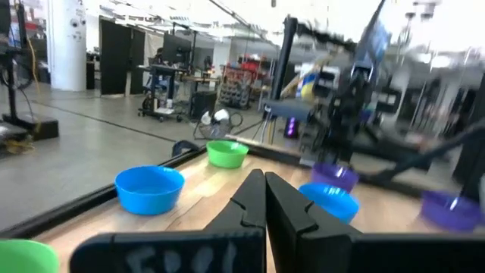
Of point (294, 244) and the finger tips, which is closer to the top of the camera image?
The finger tips.
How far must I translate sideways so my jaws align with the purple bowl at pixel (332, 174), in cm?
17.2 centimetres right.
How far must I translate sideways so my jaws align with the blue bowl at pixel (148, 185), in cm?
17.2 centimetres left.
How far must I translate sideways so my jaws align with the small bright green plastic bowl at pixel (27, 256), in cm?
23.7 centimetres left.
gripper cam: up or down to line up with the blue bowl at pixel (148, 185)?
Down.
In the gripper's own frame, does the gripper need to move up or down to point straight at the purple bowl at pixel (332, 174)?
Down.
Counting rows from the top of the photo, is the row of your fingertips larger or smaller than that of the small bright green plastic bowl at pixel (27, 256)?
Smaller.
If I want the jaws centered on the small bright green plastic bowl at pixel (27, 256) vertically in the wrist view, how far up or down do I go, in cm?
14.7 centimetres down.
